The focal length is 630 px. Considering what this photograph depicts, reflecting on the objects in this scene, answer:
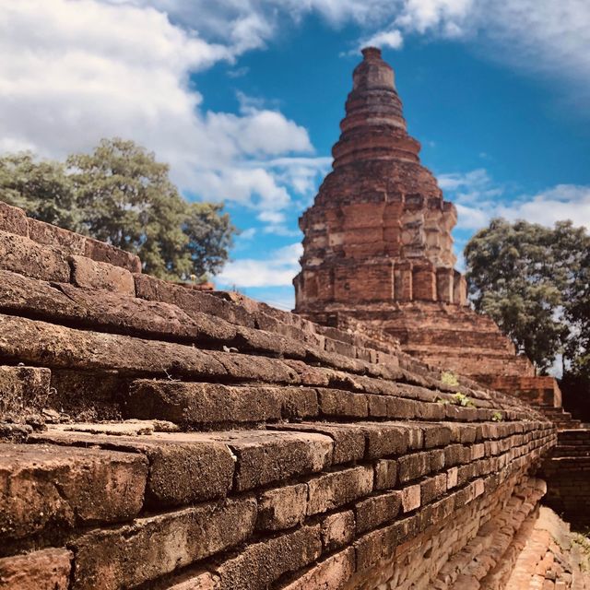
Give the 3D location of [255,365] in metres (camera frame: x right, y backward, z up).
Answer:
(-0.19, -3.08, -0.35)

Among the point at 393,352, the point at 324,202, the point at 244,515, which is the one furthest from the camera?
the point at 324,202

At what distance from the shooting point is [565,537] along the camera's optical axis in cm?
1259

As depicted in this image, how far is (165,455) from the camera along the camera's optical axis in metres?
1.69

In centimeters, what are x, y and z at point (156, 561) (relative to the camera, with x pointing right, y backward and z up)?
(-35, -161, -68)

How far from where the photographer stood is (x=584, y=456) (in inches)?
575

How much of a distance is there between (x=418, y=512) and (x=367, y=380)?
1067 millimetres

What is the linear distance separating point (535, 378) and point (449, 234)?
24.4 ft

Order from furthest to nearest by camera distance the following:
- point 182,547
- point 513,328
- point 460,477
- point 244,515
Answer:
1. point 513,328
2. point 460,477
3. point 244,515
4. point 182,547

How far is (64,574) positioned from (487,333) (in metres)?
19.1

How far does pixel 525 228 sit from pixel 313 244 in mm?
13967

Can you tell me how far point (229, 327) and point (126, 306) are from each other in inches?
29.2

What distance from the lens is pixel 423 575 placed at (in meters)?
4.62

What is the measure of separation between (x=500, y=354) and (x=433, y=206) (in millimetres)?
6242

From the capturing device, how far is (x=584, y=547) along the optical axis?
1159cm

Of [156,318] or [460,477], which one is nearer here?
[156,318]

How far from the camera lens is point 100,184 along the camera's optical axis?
910 inches

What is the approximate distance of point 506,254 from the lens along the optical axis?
3130 centimetres

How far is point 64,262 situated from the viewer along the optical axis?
2.59 m

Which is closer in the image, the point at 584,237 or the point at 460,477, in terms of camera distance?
the point at 460,477

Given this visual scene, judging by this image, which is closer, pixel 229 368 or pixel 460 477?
pixel 229 368

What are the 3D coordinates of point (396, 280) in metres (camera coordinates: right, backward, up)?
(3.43, -21.20, 0.48)

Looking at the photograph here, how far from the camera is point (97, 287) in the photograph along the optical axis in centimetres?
273
